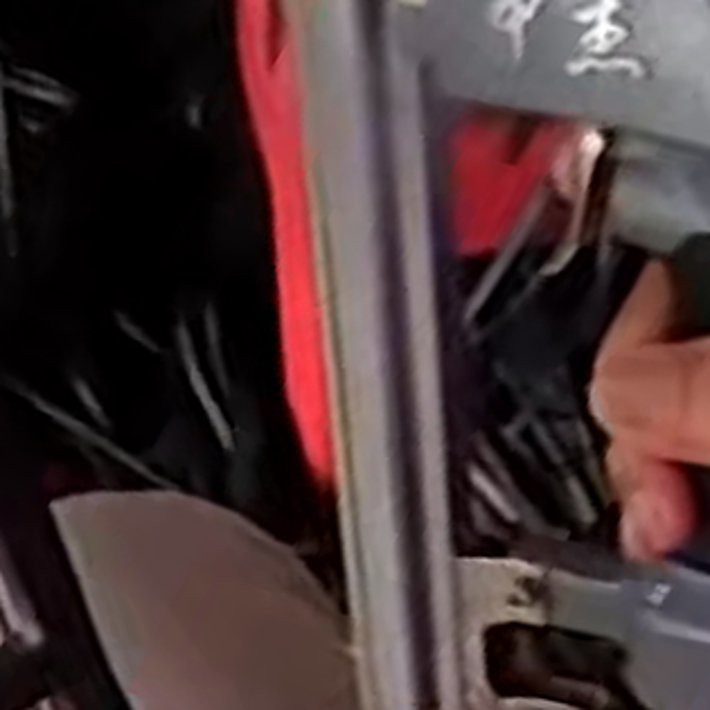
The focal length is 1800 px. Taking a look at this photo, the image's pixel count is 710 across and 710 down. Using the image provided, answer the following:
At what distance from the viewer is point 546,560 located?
17.54 inches

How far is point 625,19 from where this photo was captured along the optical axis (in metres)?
0.342

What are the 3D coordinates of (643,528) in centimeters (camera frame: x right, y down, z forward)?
(6.4, 3.9, 40.4)

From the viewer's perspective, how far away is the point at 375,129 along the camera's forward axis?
1.385ft

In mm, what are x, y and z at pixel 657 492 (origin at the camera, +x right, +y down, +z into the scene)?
(65, 30, 394)

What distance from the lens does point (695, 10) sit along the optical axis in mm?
333

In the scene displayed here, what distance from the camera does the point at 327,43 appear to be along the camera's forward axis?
409mm

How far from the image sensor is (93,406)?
1170 mm

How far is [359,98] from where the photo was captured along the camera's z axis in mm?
416

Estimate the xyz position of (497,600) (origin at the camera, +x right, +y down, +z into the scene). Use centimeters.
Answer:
(3.6, 6.2, 45.4)

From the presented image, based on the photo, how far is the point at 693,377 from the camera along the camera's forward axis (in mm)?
362

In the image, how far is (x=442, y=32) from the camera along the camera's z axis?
38.3 cm
